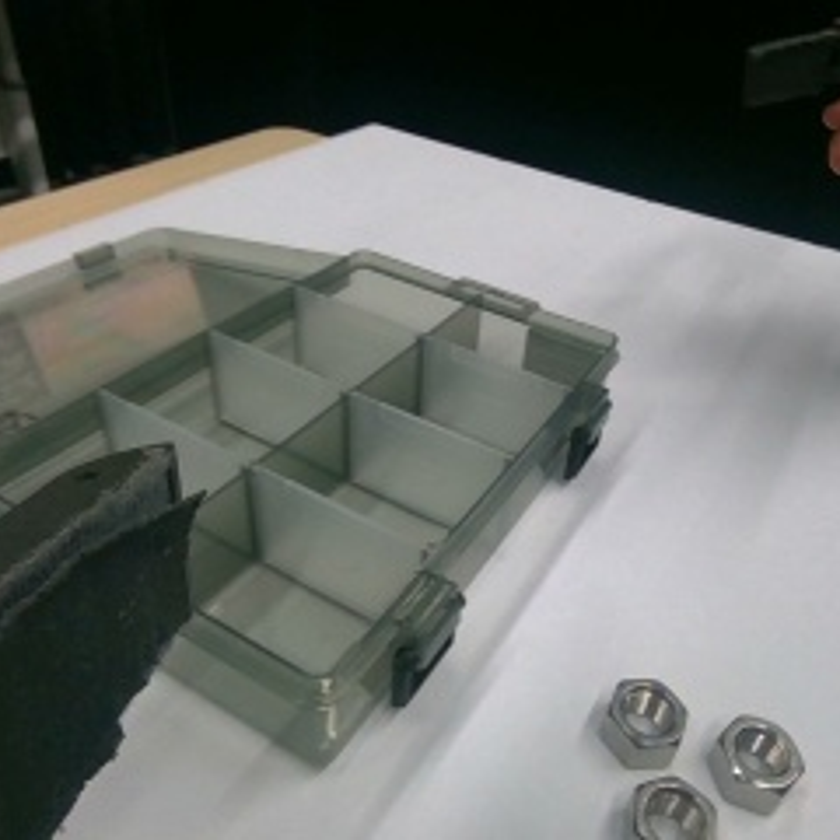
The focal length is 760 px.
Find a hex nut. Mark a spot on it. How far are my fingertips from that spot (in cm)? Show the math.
Where the fingertips would meet: pixel (555, 470), depth ≈ 11.4 cm
Hex nut: pixel (666, 803), depth ≈ 19.6 cm
Ahead = object depth − fingertip depth = 19.6 − 11.4 = 8.2 cm
Right of the fingertips ≈ 3.6 cm
Down from the fingertips ≈ 9.2 cm
Distance = √(ahead² + right² + down²) = √(8.2² + 3.6² + 9.2²) = 12.8 cm
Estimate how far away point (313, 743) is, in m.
0.19
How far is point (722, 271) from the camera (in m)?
0.48
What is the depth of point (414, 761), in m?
0.20
